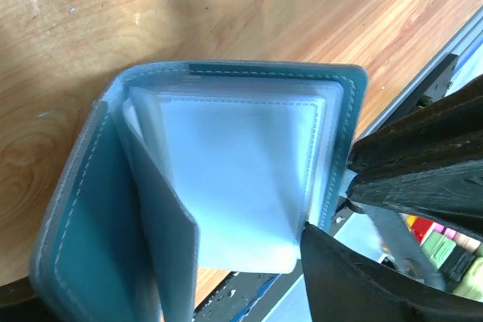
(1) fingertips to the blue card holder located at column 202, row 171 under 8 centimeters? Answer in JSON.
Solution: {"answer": true}
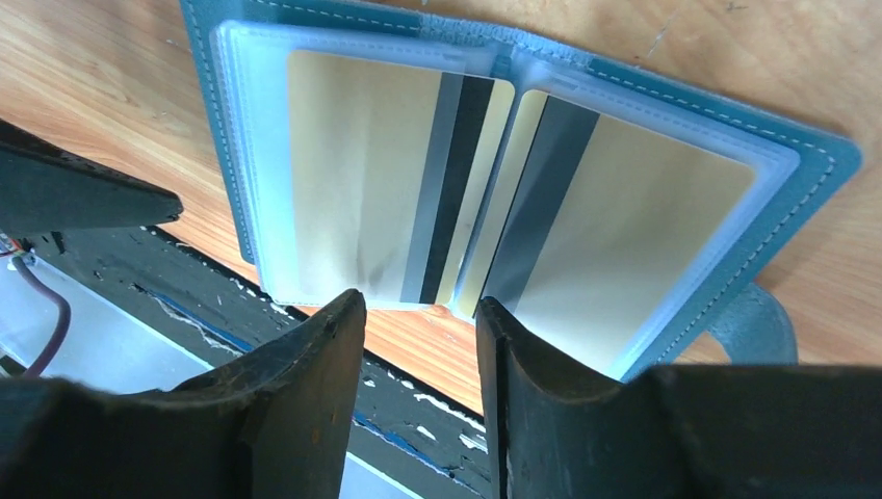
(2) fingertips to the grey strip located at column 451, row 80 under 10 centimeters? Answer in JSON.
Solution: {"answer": true}
